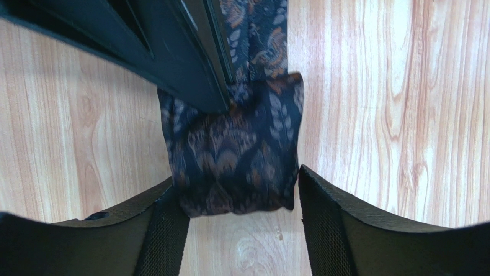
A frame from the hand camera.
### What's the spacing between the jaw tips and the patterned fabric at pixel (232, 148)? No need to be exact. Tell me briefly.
Roughly 0.05 m.

